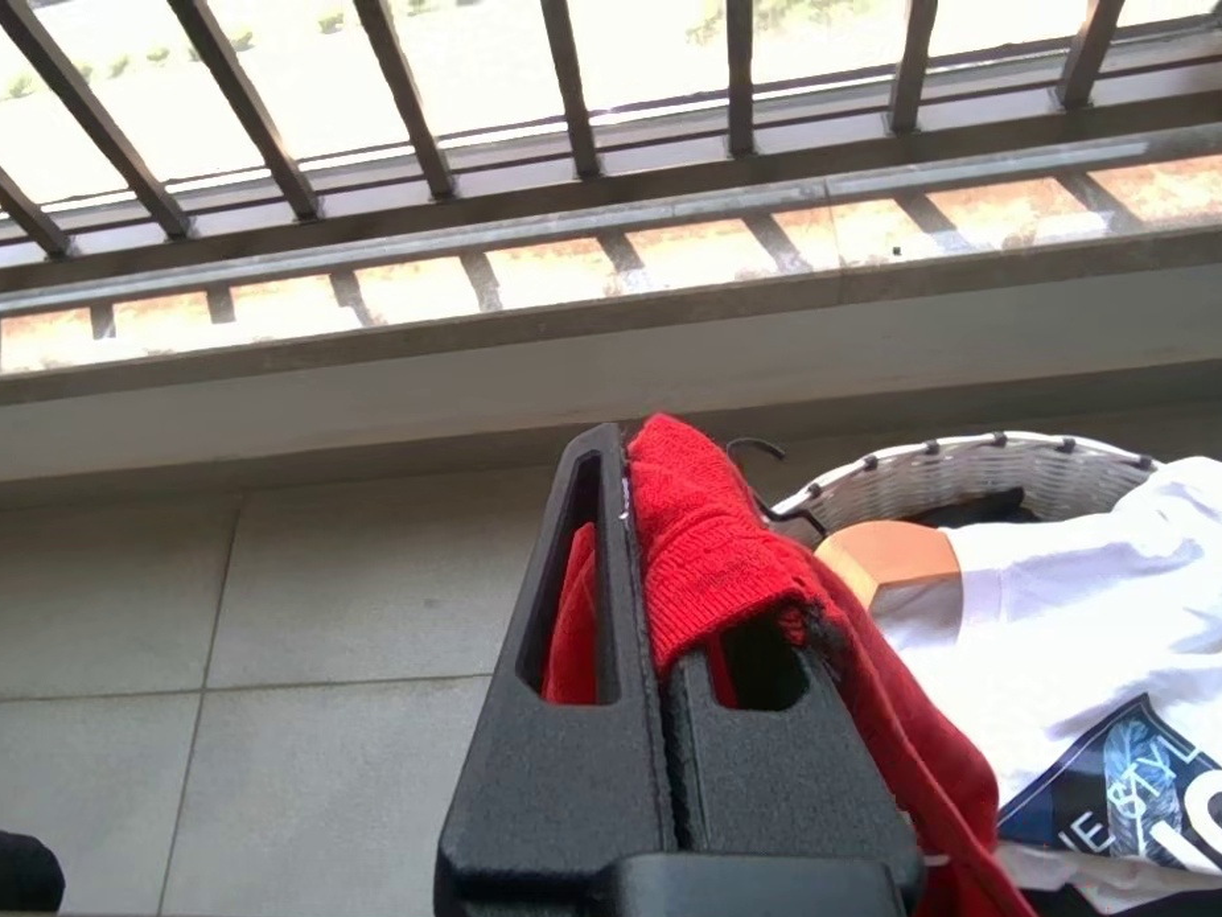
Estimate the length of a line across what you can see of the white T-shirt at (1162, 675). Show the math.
Real size ≈ 19.8 cm
Endpoints: (1116, 505), (1220, 887)
Apparent size = √((1220 - 1116)² + (887 - 505)²) = 396 px
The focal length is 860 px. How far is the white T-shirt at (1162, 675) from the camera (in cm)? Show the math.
Depth = focal length × real size / apparent size = 860 × 19.8 / 396 = 43.0 cm
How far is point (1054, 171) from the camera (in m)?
0.701
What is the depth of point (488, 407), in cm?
88.6
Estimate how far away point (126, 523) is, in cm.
106.8
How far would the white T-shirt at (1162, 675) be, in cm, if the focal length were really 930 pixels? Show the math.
Depth = focal length × real size / apparent size = 930 × 19.8 / 396 = 46.5 cm
